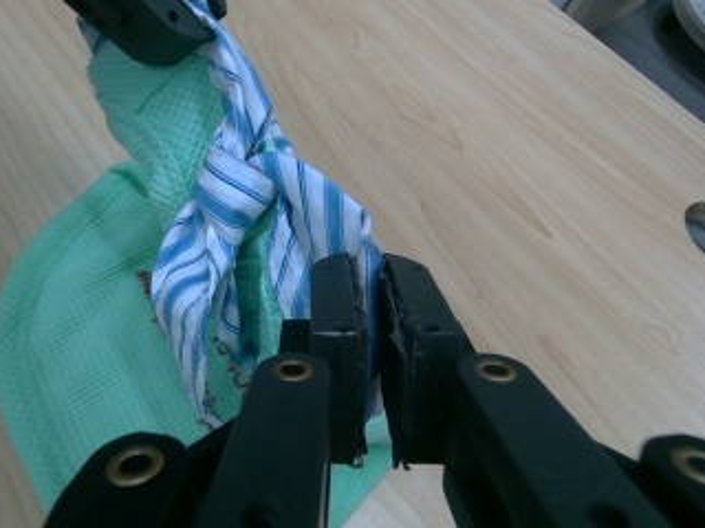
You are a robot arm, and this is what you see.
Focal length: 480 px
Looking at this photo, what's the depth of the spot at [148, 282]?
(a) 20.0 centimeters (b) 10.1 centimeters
(a)

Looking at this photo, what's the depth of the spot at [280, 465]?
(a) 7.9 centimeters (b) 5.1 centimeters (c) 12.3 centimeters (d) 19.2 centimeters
(b)

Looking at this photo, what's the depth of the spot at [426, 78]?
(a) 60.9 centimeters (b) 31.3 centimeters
(b)

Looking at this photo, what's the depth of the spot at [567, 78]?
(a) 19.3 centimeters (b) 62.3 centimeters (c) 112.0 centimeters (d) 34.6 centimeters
(d)

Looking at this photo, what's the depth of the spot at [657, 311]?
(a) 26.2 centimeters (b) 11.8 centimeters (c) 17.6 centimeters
(a)

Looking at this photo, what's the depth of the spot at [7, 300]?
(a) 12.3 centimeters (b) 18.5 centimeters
(b)

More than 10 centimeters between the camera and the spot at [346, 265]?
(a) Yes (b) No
(b)

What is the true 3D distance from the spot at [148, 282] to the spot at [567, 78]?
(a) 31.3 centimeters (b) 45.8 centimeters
(a)

